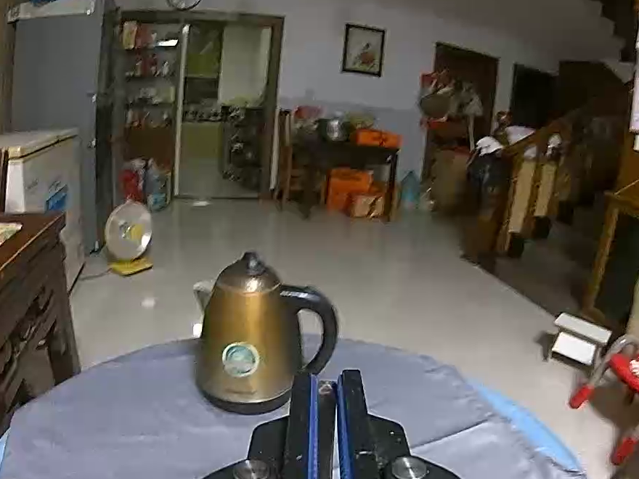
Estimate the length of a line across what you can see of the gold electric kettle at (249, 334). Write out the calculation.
Actual size: about 22.3 cm
Endpoints: (196, 382), (304, 287)
Size in pixels = sqrt((304 - 196)^2 + (382 - 287)^2) = 144 px
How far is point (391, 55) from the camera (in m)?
4.520
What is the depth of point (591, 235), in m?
2.821
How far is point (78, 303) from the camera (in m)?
2.106
